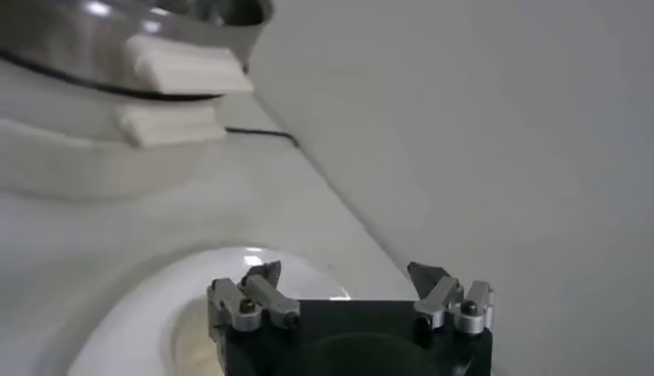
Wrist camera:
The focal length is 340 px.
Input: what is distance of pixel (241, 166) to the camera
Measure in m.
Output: approx. 0.464 meters
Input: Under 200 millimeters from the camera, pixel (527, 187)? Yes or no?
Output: no
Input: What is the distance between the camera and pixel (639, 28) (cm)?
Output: approx. 33.4 centimeters
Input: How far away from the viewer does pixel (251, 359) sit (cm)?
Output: approx. 12.5 centimeters
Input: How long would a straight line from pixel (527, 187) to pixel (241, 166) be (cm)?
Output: approx. 37.3 centimeters
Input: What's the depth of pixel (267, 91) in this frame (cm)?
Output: approx. 62.0 centimeters
